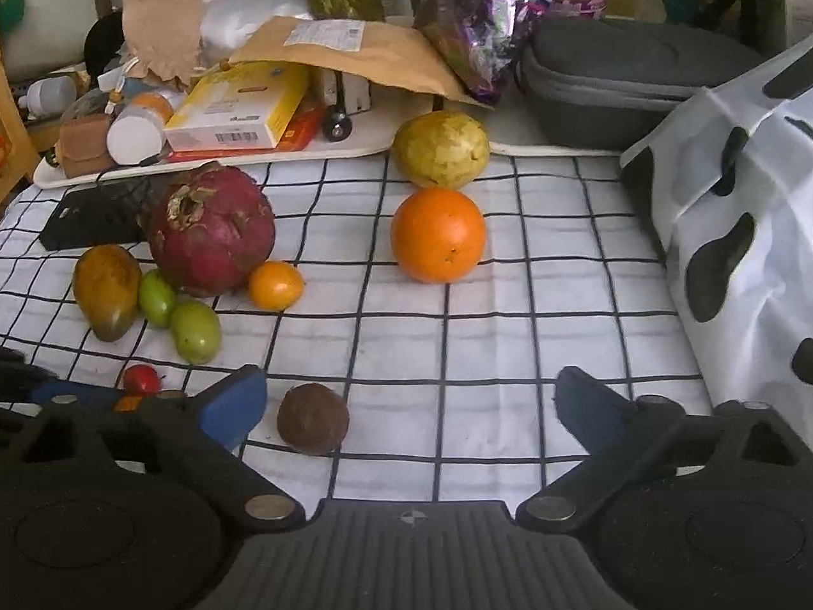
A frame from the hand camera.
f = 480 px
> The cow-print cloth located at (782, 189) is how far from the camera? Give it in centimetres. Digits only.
19
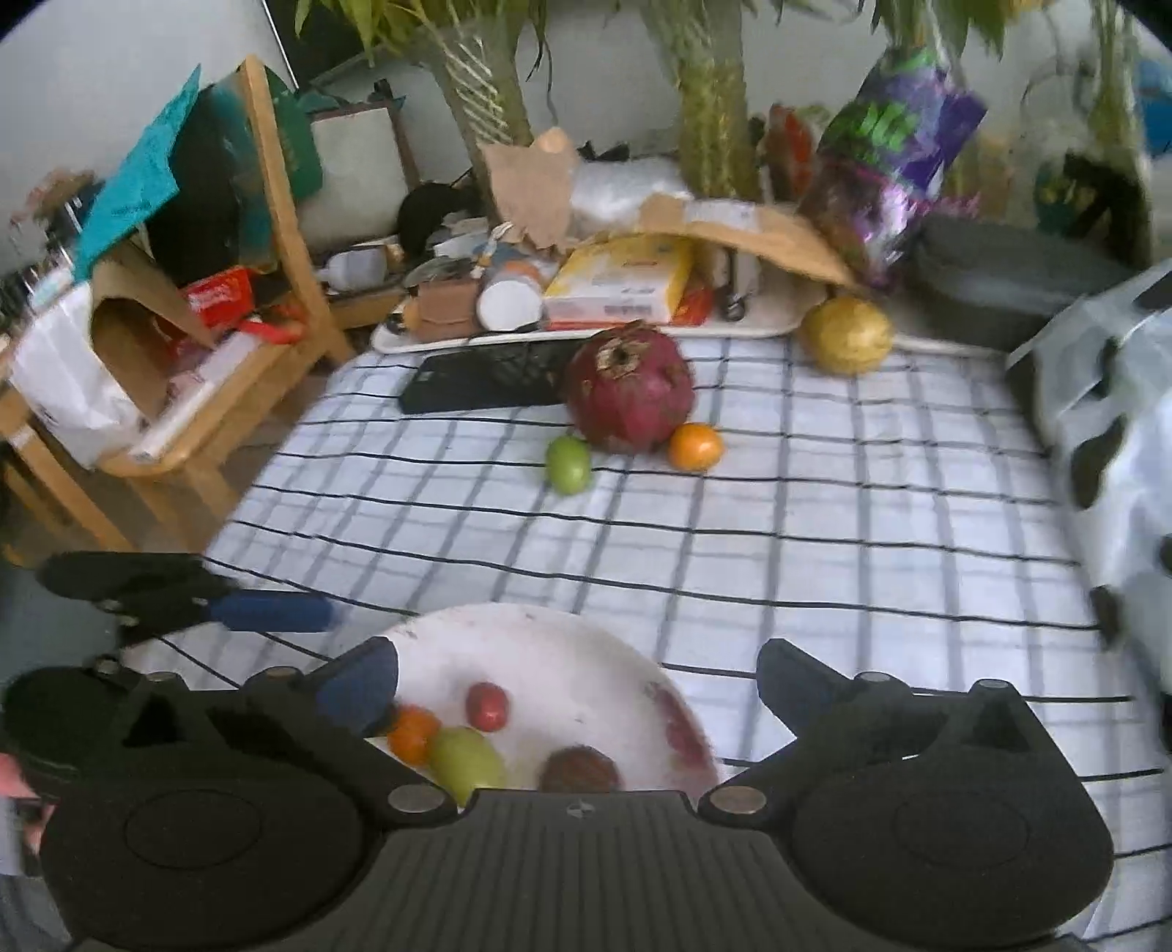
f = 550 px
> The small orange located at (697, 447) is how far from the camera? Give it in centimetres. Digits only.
30
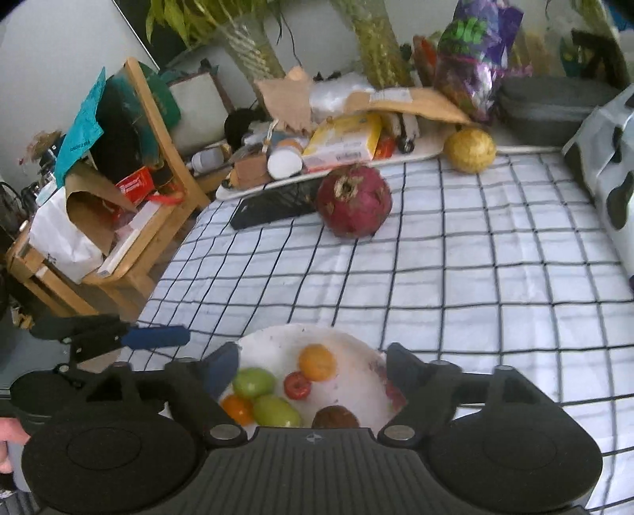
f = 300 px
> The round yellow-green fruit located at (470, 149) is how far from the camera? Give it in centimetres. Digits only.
27
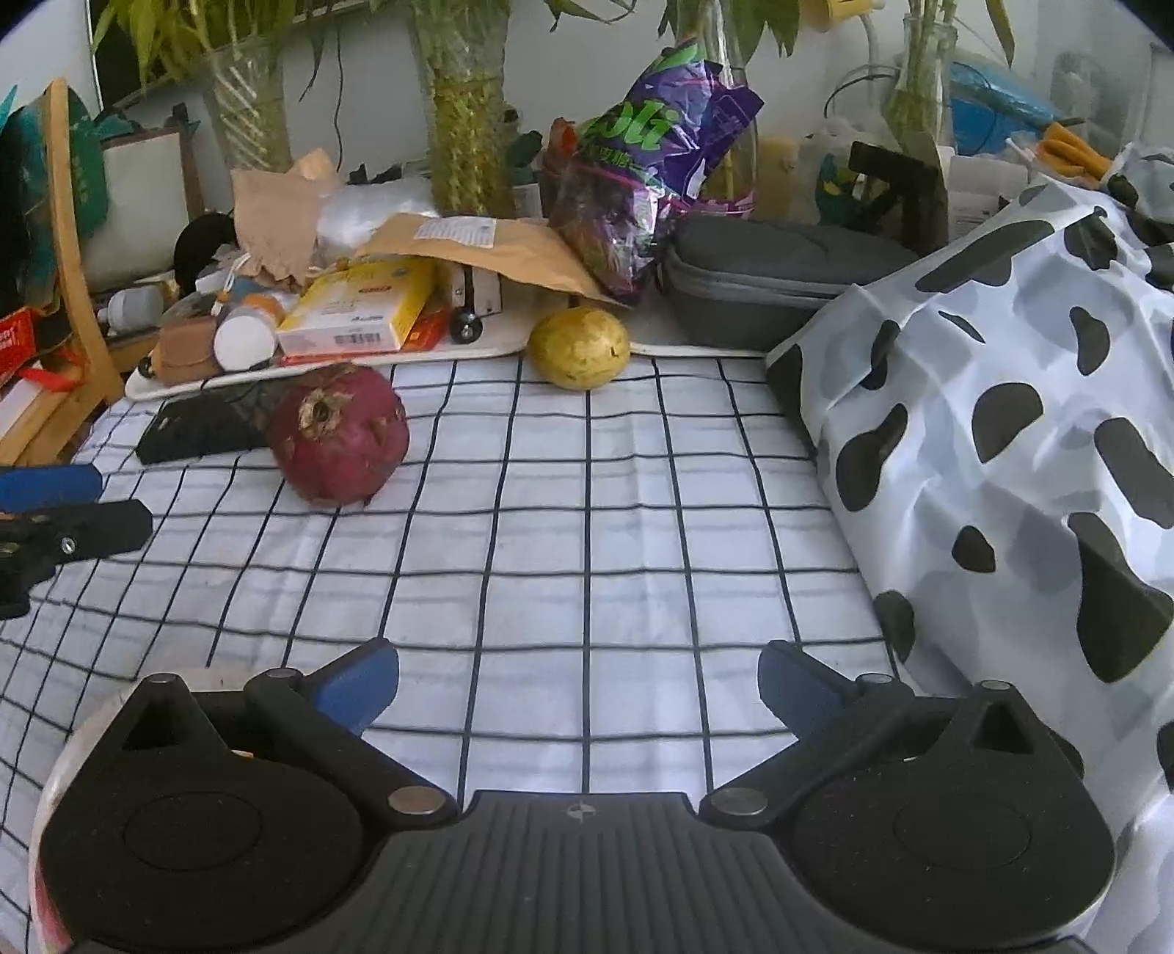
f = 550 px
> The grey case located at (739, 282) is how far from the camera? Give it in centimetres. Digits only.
31
